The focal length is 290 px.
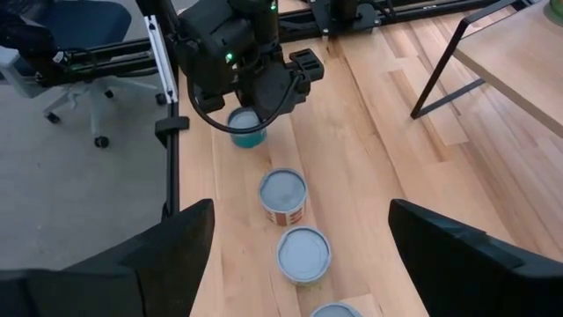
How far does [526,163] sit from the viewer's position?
43.0 centimetres

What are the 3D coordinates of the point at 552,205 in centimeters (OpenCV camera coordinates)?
(38.4, 6.3, 39.6)

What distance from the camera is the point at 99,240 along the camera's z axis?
50.62 inches

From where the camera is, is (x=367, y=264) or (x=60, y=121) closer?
(x=367, y=264)

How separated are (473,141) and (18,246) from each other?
1785 mm

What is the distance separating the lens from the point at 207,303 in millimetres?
359

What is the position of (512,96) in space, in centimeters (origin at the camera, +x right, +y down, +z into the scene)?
(26.7, -7.3, 32.2)

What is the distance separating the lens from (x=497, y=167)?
1.408ft

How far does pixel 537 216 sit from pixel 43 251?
171.0 centimetres

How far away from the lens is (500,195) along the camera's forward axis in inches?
16.03

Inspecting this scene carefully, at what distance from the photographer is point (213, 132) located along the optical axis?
49.4cm

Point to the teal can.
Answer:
[248,139]

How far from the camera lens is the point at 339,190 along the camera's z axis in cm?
42.7

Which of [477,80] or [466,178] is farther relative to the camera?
[477,80]

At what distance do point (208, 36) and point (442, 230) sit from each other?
0.25 metres

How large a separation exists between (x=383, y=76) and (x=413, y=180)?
0.22 metres

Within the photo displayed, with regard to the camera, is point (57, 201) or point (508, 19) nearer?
point (508, 19)

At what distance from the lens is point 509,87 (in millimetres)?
321
